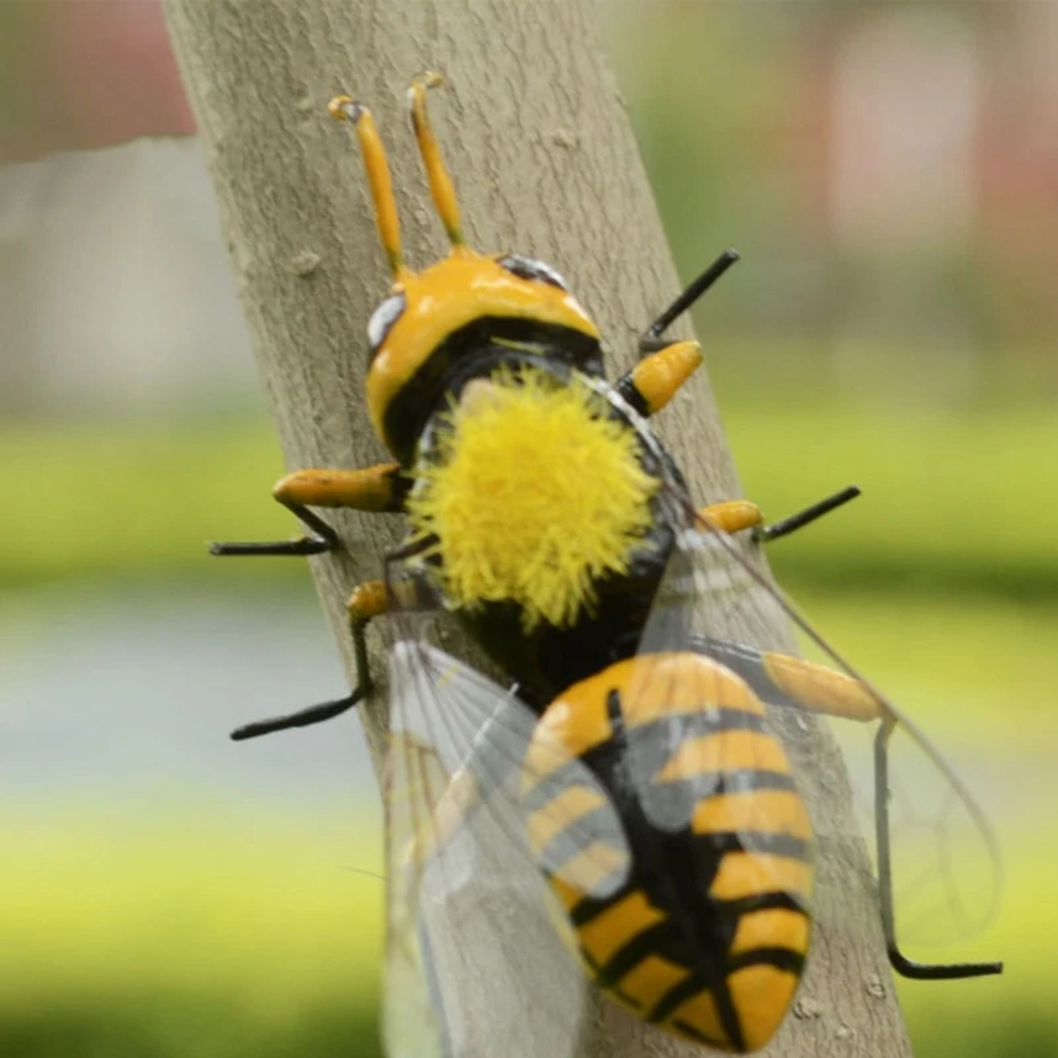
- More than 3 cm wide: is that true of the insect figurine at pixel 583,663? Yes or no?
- Yes
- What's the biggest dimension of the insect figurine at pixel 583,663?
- From one end to the other, the insect figurine at pixel 583,663 is roughly 12.0 cm.
